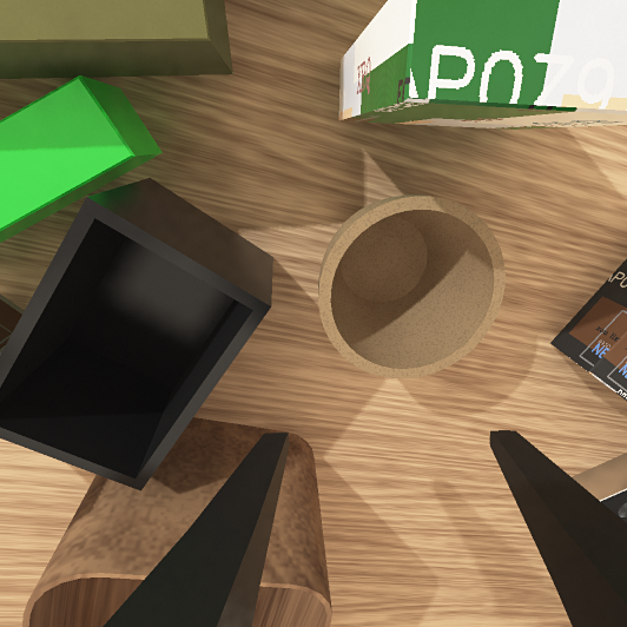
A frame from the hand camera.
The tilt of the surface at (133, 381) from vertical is 0°.
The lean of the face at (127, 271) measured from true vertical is 90°.
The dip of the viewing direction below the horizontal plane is 67°.
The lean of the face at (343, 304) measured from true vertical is 14°.
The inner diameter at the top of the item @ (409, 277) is 3 inches.
